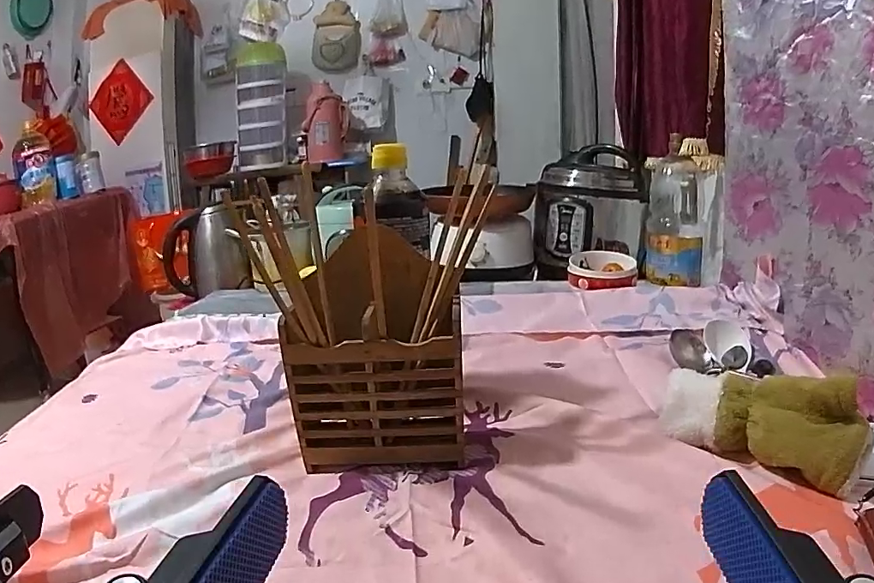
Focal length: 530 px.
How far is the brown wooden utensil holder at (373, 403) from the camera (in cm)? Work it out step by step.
Physical span ≈ 14.4 cm
Opposite edges: (287, 389), (462, 382)
Span in the image = √((462 - 287)² + (389 - 382)²) = 175 px
Depth = focal length × physical span / span in the image = 530 × 14.4 / 175 = 43.6 cm
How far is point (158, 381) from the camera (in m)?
0.586
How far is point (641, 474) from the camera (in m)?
0.401
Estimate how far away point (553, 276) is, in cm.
110.4
